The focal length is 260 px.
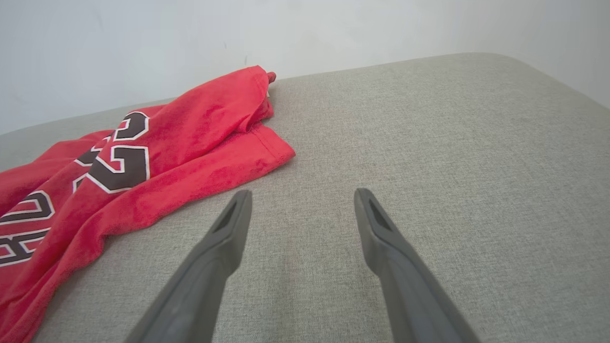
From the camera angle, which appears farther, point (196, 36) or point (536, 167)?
point (196, 36)

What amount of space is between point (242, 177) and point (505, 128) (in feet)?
0.825

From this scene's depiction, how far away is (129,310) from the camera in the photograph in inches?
6.39

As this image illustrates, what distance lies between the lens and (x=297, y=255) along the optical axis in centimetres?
17.2

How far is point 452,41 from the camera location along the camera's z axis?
0.548 m

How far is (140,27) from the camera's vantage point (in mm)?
549

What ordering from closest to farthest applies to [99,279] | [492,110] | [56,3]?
[99,279] → [492,110] → [56,3]

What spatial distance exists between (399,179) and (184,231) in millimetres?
177

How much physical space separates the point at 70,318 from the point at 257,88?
268mm

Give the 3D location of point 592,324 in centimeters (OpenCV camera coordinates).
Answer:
(15.5, 8.2, 11.7)

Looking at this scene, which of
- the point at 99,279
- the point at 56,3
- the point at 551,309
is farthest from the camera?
the point at 56,3

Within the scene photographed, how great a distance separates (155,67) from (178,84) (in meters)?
0.058

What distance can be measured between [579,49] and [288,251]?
796mm

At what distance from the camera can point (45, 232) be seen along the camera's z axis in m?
0.203

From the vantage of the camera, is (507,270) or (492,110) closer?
(507,270)

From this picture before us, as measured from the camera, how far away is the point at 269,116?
0.999ft

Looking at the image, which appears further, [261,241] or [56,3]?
[56,3]

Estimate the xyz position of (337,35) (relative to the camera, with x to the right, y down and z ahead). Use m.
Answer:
(0.068, -0.285, 0.551)

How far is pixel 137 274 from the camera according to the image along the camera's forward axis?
17.9 cm

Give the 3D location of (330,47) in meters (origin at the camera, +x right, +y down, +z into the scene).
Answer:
(0.056, -0.266, 0.566)

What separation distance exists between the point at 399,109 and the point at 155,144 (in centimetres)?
25.2

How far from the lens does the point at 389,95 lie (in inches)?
12.39

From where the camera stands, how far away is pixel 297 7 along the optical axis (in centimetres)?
52.6
